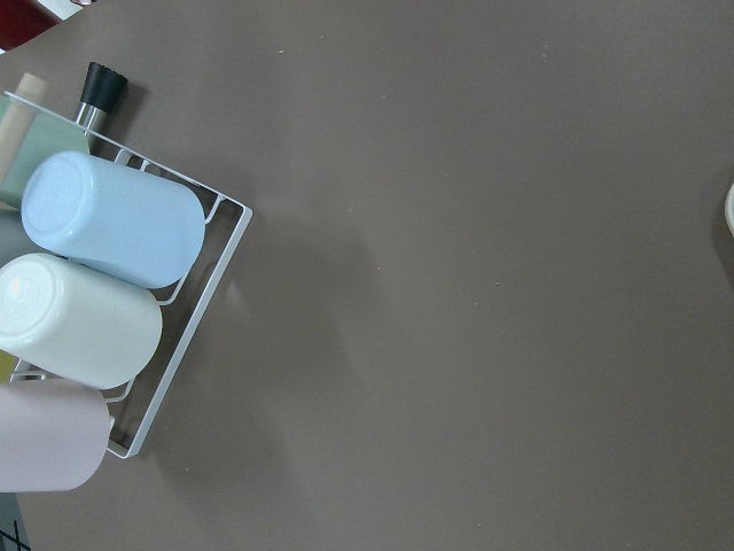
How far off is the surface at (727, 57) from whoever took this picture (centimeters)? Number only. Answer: 37.9
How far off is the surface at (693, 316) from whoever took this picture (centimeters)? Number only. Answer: 36.7
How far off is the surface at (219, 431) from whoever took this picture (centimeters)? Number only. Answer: 42.9
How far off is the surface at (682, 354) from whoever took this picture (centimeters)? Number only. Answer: 36.6
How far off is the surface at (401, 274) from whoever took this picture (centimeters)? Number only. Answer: 41.1
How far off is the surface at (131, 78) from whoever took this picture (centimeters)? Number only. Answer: 47.7
